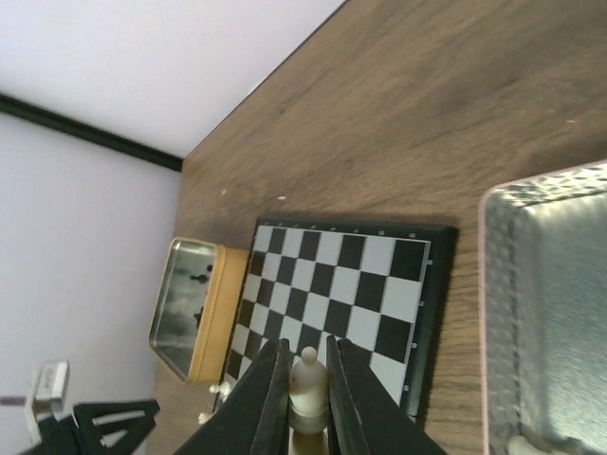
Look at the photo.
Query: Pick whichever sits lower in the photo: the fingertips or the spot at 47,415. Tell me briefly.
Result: In the photo, the spot at 47,415 appears lower than the fingertips.
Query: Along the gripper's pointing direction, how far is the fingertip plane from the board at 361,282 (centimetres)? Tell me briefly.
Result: 20.7 centimetres more.
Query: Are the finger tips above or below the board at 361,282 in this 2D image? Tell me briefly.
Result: The finger tips appear below the board at 361,282 in the 2D image.
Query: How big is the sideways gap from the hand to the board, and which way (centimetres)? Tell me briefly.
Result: 4.9 centimetres right.
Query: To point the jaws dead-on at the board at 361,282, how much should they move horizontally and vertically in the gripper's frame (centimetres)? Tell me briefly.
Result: You'd move 4.9 centimetres right and 11.2 centimetres down.
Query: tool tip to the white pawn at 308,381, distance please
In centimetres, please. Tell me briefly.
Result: About 1.4 centimetres from the white pawn at 308,381.
